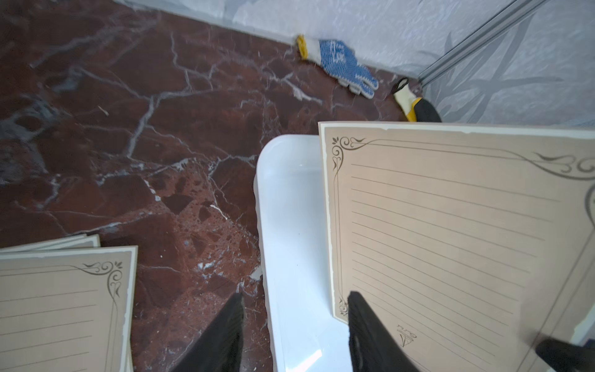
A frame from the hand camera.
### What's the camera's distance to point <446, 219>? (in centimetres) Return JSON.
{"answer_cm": 15.0}

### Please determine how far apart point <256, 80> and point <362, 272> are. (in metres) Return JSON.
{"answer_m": 0.313}

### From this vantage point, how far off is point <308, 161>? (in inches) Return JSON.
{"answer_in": 12.0}

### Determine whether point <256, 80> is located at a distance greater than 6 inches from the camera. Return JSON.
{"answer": true}

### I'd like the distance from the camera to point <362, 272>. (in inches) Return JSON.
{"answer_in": 8.6}

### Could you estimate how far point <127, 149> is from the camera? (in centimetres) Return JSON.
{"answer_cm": 24.1}

